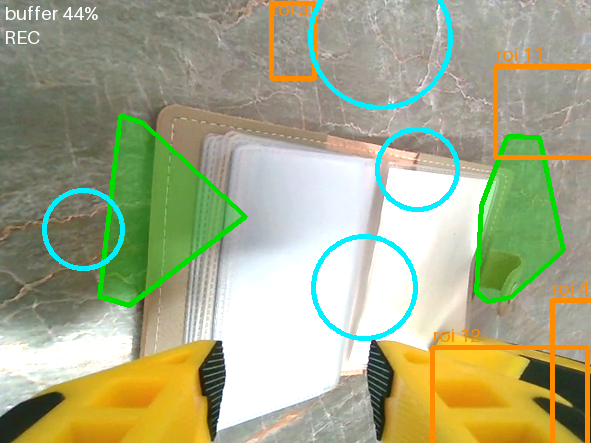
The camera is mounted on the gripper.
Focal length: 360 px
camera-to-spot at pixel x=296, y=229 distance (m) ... 0.13
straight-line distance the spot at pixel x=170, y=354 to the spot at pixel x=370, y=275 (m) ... 0.10
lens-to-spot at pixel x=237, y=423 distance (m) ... 0.13
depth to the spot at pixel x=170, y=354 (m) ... 0.08
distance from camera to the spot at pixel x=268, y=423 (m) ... 0.15
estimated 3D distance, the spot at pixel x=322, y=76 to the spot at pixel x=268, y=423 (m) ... 0.14
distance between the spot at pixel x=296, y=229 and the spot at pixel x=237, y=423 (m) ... 0.08
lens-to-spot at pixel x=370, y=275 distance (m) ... 0.15
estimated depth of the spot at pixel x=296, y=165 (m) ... 0.12
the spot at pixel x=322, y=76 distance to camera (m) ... 0.13
